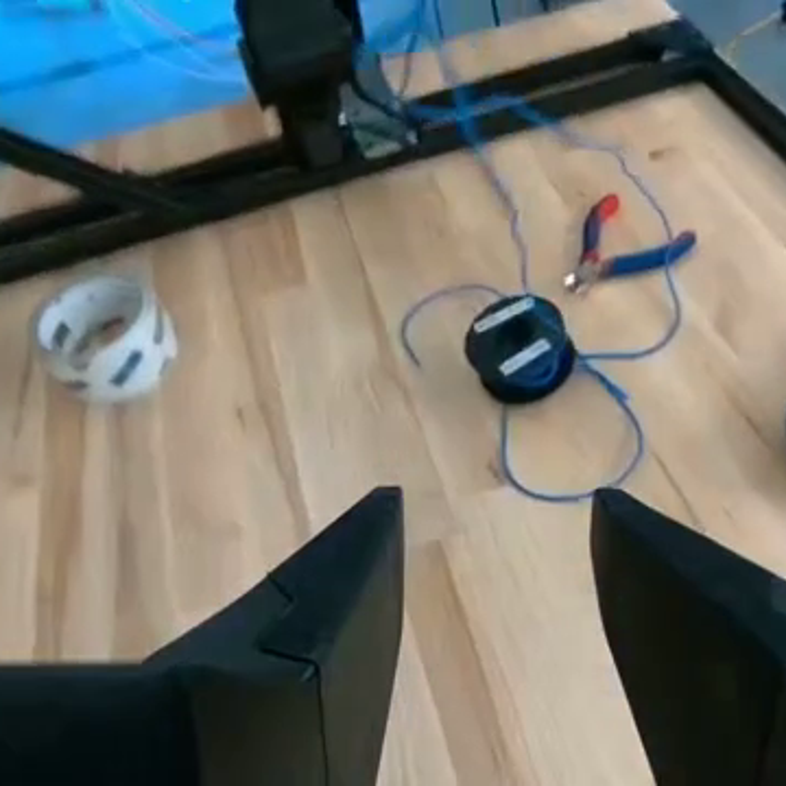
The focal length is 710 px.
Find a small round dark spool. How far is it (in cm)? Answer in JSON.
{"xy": [492, 346], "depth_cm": 45.5}
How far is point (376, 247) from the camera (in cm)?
58.4
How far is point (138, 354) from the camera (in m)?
0.507
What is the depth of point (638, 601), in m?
0.085
